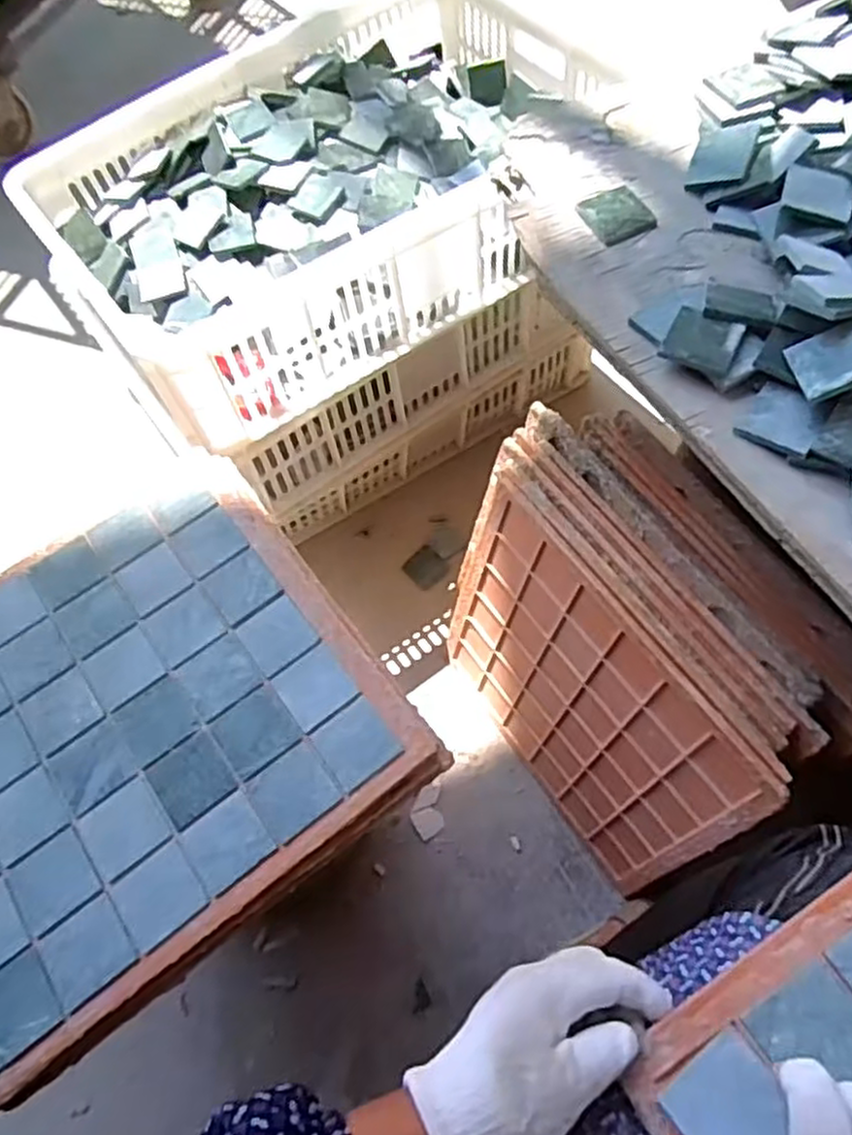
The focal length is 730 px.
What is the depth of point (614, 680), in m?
0.723
